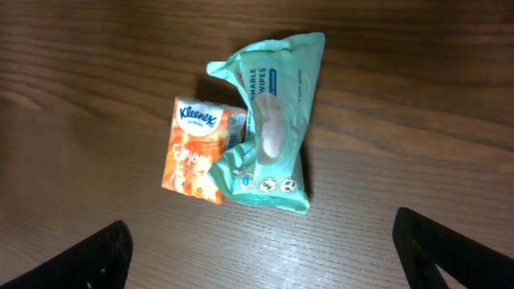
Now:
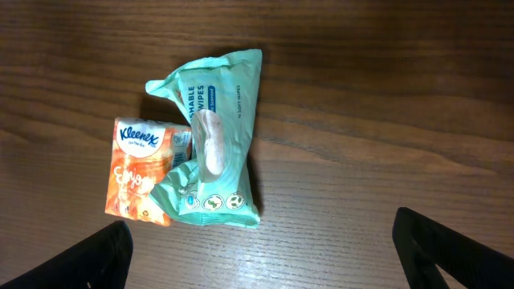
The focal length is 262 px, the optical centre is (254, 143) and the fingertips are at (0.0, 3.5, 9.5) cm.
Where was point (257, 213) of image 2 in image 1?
[307, 199]
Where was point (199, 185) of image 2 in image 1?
[256, 166]
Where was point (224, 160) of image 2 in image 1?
[281, 144]
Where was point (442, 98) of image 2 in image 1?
out of view
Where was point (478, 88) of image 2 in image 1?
out of view
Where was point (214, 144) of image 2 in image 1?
[272, 127]
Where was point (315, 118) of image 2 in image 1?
[374, 107]
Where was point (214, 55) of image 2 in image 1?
[276, 38]
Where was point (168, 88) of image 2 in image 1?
[229, 70]
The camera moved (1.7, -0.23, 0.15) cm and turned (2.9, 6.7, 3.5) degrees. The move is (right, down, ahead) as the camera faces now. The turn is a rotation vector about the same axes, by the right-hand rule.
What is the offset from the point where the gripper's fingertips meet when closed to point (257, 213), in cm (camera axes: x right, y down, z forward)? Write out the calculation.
Same point in image 1: (307, 199)
Lens distortion: small
Without the rotation = (307, 199) rotated by (-2.9, -6.7, -3.5) degrees = (280, 210)
Disparity in x = 280 - 257 = 23 px
Pixels from centre = 280 - 254 = 26 px
Depth = (focal length * move right - pixels from centre * move ahead) / disparity = (262 * 1.7 - 26 * 0.15) / 23 = (445.4 - 3.9) / 23 = 441.5 / 23 = 19.2 cm
Right of the camera = (x - centre x) * depth / focal length = (257 - 254) * 19.2 / 262 = 0.2 cm
Down from the camera = (y - centre y) * depth / focal length = (213 - 143) * 19.2 / 262 = 5.1 cm
Offset = (right, down, depth) - fingertips = (0.2, 5.1, 19.2) - (0.0, 3.5, 9.5) = (0.2, 1.6, 9.7) cm
Would closing now pinch that exact spot? no
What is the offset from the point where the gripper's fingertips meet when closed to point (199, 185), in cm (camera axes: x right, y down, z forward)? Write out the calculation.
Same point in image 1: (256, 166)
Lens distortion: small
Without the rotation = (256, 166) rotated by (-2.9, -6.7, -3.5) degrees = (227, 180)
Disparity in x = 227 - 199 = 28 px
Pixels from centre = 227 - 254 = -27 px
Depth = (focal length * move right - pixels from centre * move ahead) / disparity = (262 * 1.7 - (-27) * 0.15) / 28 = (445.4 - (-4.05)) / 28 = 449.45 / 28 = 16.1 cm
Right of the camera = (x - centre x) * depth / focal length = (199 - 254) * 16.1 / 262 = -3.4 cm
Down from the camera = (y - centre y) * depth / focal length = (185 - 143) * 16.1 / 262 = 2.6 cm
Offset = (right, down, depth) - fingertips = (-3.4, 2.6, 16.1) - (0.0, 3.5, 9.5) = (-3.4, -0.9, 6.6) cm
Would closing now pinch that exact spot? no
